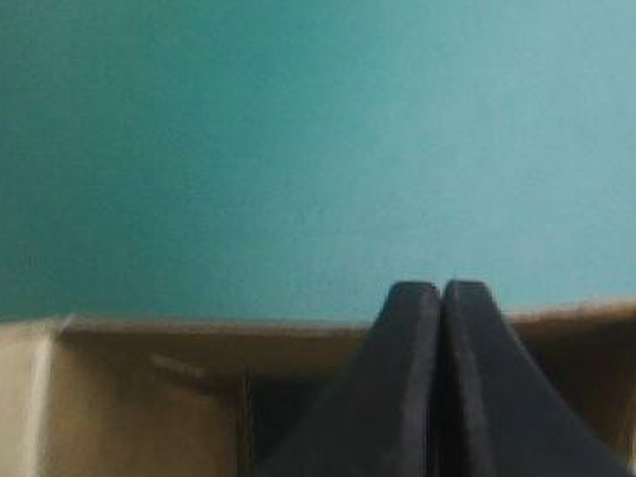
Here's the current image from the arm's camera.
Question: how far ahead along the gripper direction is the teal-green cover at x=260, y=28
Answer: Approximately 9.7 inches.

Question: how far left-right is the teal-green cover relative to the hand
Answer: 2.9 inches to the left.

